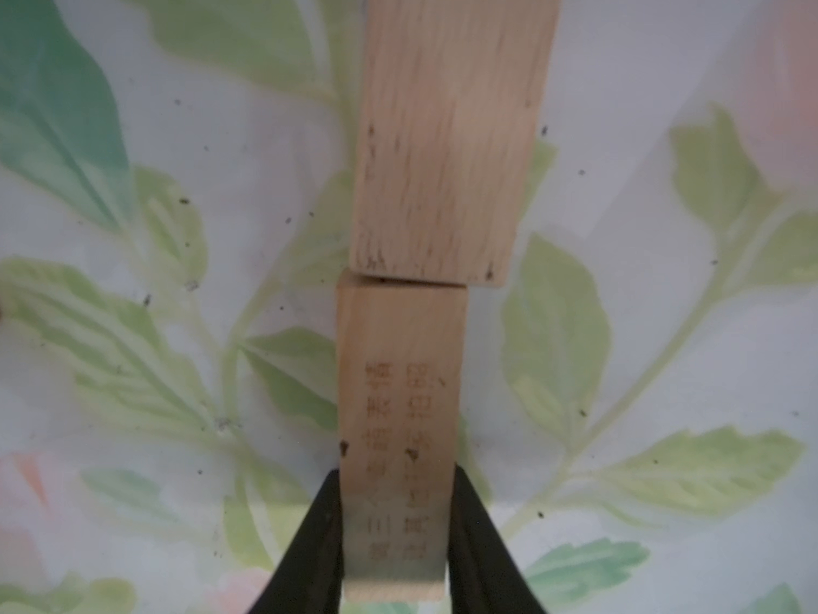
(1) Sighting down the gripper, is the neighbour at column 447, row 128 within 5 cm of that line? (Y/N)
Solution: N
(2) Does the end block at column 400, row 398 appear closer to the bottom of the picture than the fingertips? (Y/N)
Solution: N
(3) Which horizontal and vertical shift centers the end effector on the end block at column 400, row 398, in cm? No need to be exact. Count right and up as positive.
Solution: 0, 4
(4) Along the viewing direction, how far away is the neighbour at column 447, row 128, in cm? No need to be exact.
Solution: 6
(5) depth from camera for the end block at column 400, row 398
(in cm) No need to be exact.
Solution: 7
